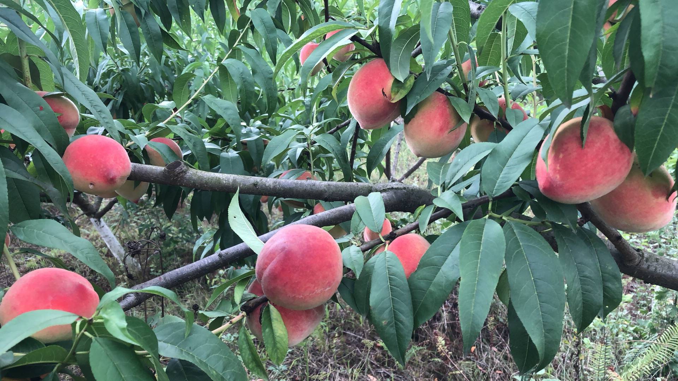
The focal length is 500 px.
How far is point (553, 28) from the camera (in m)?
0.308
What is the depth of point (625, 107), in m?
0.393
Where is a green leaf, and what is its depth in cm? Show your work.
Position in the image: (535, 287)
Edges: (521, 224), (550, 362)
Size in the image = √((550 - 521)² + (362 - 224)²) = 141 px
Actual size ≈ 11.3 cm
Depth = focal length · actual size / size in the image = 500 · 11.3 / 141 = 40.1 cm
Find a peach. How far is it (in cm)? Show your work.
Position in the image: (583, 163)
Edges: (539, 188), (621, 141)
Size in the image = √((621 - 539)² + (188 - 141)²) = 95 px
Actual size ≈ 7.9 cm
Depth = focal length · actual size / size in the image = 500 · 7.9 / 95 = 41.6 cm
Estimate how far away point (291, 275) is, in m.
0.434
